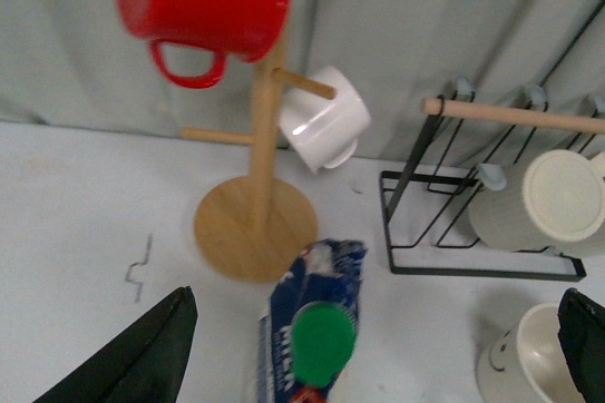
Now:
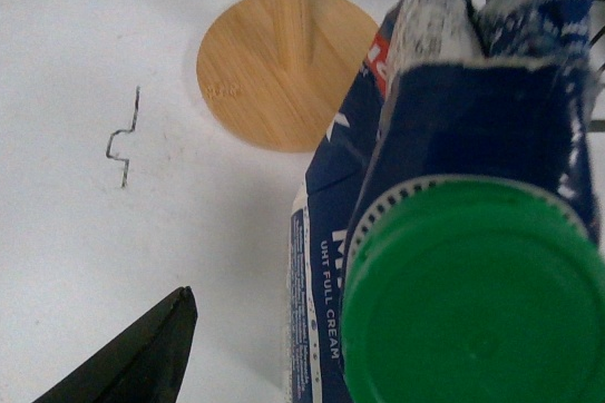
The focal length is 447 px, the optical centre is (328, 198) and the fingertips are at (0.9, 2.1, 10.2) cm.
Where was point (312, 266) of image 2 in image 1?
[271, 344]
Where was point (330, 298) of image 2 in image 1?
[280, 359]
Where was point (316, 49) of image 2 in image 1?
[272, 217]
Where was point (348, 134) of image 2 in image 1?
[292, 281]
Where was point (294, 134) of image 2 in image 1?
[255, 271]
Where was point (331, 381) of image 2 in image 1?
[280, 398]
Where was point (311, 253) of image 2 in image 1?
[271, 337]
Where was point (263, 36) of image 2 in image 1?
[237, 206]
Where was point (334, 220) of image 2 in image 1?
[283, 321]
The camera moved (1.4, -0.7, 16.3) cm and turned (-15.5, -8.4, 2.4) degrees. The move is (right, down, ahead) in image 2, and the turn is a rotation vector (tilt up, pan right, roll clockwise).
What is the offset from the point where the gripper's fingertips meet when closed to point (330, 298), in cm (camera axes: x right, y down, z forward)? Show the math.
Same point in image 1: (280, 359)
Lens distortion: small
Without the rotation = (280, 359) rotated by (15.5, 8.4, -2.4) degrees = (351, 232)
Disparity in y = 232 - 298 = -66 px
Pixels from centre = 232 - 198 = 34 px
Depth = (focal length * move down - pixels from centre * move ahead) / disparity = (447 * (-0.7) - 34 * 16.3) / (-66) = (-312.9 - 554.2) / (-66) = -867.1 / (-66) = 13.1 cm
Right of the camera = (x - centre x) * depth / focal length = (330 - 328) * 13.1 / 447 = 0.1 cm
Down from the camera = (y - centre y) * depth / focal length = (298 - 198) * 13.1 / 447 = 2.9 cm
Offset = (right, down, depth) - fingertips = (0.1, 2.9, 13.1) - (0.9, 2.1, 10.2) = (-0.8, 0.8, 2.9) cm
Between the fingers? no
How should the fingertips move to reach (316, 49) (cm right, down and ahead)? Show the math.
Same point in image 1: (272, 217)
Lens distortion: small
Without the rotation = (272, 217) rotated by (15.5, 8.4, -2.4) degrees = (336, 95)
Disparity in y = 95 - 49 = 46 px
Pixels from centre = 95 - 198 = -103 px
Depth = (focal length * move down - pixels from centre * move ahead) / disparity = (447 * (-0.7) - (-103) * 16.3) / 46 = (-312.9 - (-1678.9)) / 46 = 1366 / 46 = 29.7 cm
Right of the camera = (x - centre x) * depth / focal length = (316 - 328) * 29.7 / 447 = -0.8 cm
Down from the camera = (y - centre y) * depth / focal length = (49 - 198) * 29.7 / 447 = -9.9 cm
Offset = (right, down, depth) - fingertips = (-0.8, -9.9, 29.7) - (0.9, 2.1, 10.2) = (-1.7, -12.0, 19.5) cm
Between the fingers? no
